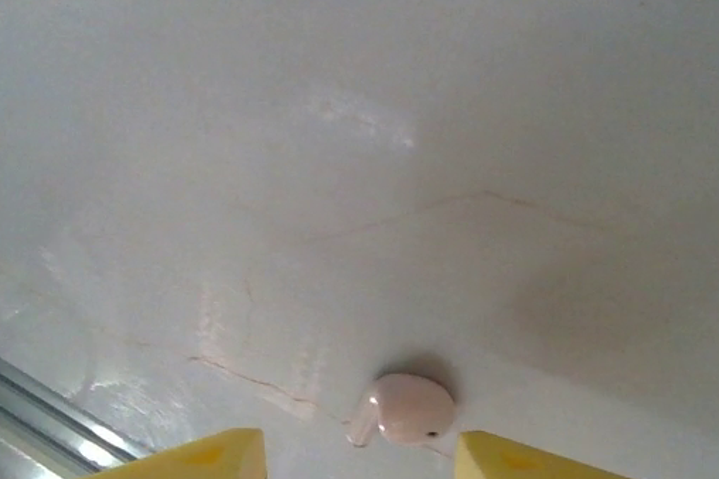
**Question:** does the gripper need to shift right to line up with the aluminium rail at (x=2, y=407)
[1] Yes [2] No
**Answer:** [2]

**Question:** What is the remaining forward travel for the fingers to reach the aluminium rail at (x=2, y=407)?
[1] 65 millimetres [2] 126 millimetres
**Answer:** [2]

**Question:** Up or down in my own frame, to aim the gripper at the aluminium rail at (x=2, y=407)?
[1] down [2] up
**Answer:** [1]

